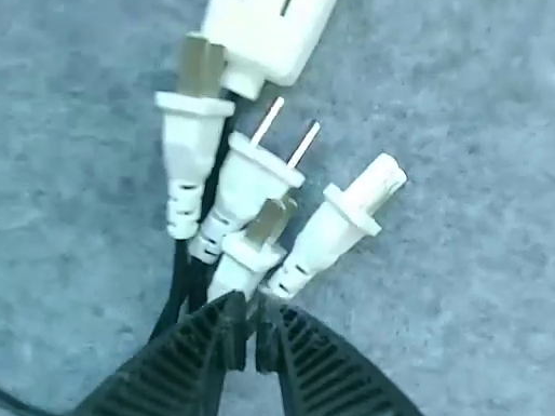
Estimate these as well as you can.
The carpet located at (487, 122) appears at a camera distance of 13.9 cm.
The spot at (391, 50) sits 14.2 cm from the camera.
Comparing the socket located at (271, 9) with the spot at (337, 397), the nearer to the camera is the spot at (337, 397).
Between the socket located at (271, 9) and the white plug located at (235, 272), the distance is 7.0 cm.
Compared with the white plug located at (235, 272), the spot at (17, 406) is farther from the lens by 3.0 cm.
